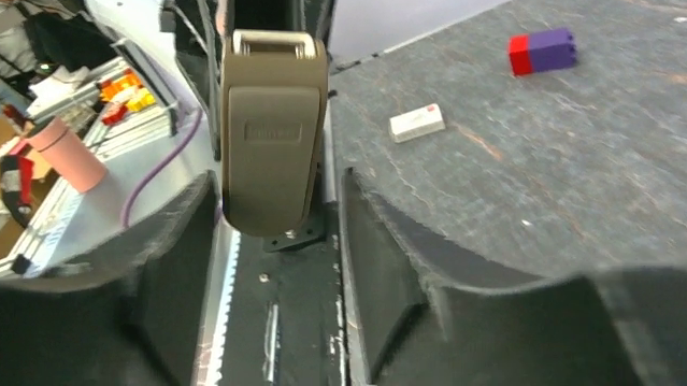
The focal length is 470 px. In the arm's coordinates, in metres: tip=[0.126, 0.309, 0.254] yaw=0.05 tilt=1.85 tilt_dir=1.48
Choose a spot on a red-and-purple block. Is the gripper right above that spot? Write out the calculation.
Red-and-purple block: pixel (541, 51)
Going straight down, the gripper lands: below the picture
Gap right in the picture ≈ 0.199 m
Gap up in the picture ≈ 0.333 m
Picture right, in the arm's axes = (cos(yaw), sin(yaw)) = (cos(0.05), sin(0.05)) = (0.999, 0.050)
Picture up, in the arm's axes = (-sin(yaw), cos(yaw)) = (-0.050, 0.999)
Move = gap right × picture right + gap up × picture up = 0.199 × (0.999, 0.050) + 0.333 × (-0.050, 0.999) = (0.182, 0.343) m
Goal = tip + move = (0.126, 0.309) + (0.182, 0.343) = (0.308, 0.652) m
Length of the move = √(0.182² + 0.343²) = 0.388 m
Lined up (within 0.02 m)? 0.388 ≥ 0.02, so no
